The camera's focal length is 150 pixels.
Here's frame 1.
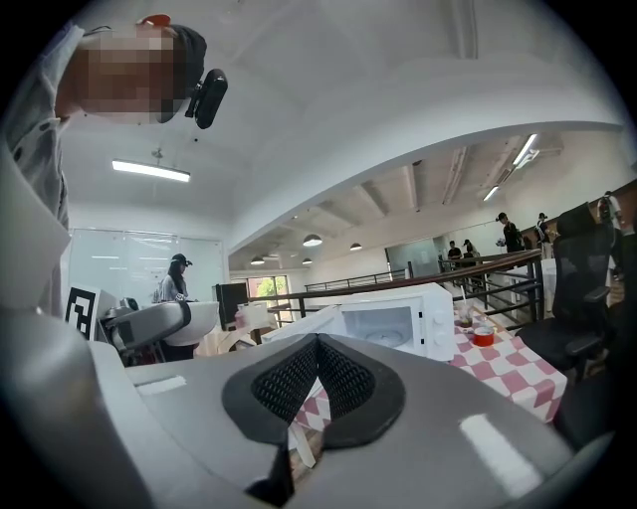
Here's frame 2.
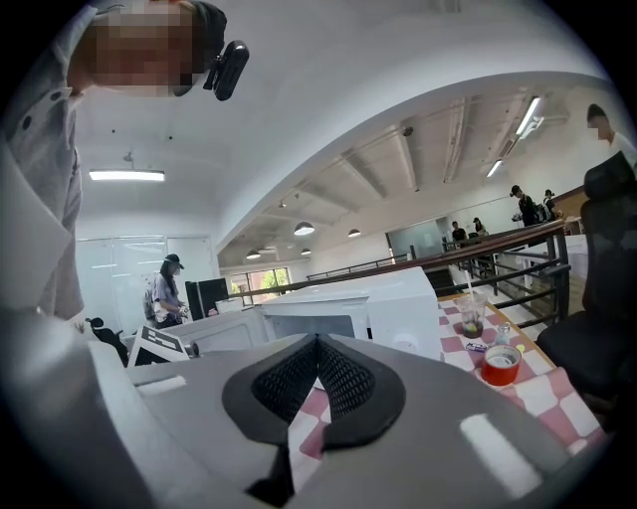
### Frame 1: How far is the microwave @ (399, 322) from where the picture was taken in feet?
2.4 feet

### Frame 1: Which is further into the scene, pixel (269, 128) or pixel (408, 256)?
Pixel (408, 256)

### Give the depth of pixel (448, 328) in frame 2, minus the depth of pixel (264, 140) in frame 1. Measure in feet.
-6.4 feet

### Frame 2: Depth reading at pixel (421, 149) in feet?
11.0 feet

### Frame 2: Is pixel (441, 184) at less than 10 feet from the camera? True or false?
False

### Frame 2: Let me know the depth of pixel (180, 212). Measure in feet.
9.2 feet

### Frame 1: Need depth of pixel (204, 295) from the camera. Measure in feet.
9.5 feet

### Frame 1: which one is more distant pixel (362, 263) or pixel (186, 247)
Pixel (362, 263)

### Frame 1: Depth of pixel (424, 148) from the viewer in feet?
3.9 feet

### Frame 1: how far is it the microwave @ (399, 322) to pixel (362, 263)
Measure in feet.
20.7 feet

